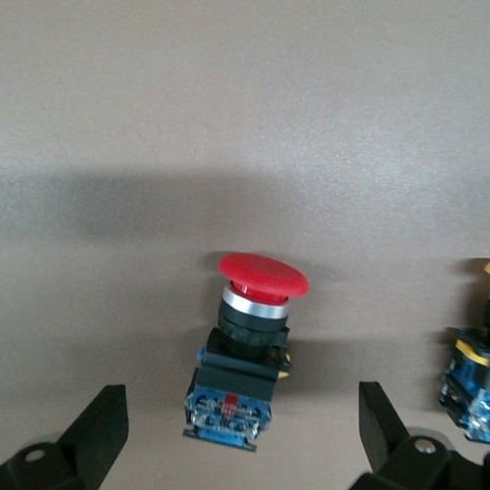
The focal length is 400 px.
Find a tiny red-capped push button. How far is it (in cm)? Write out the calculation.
Position in the image: (262, 280)
Edges: (218, 265), (304, 293)
Size in the image = √((304 - 218)² + (293 - 265)²) = 90 px
Real size ≈ 3.7 cm
Depth = focal length · real size / size in the image = 400 · 3.7 / 90 = 16.4 cm
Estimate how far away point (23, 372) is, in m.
0.187
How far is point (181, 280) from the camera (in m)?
0.183
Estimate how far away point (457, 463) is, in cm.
10.1
